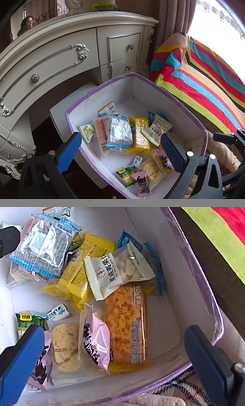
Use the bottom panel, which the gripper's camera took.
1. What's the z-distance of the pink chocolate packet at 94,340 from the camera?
0.222 m
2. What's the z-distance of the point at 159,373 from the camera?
0.185 m
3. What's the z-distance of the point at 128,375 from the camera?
0.229 m
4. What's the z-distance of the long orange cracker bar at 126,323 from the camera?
0.243 m
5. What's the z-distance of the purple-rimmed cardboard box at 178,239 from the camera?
0.202 m
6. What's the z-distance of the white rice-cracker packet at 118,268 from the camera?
0.252 m
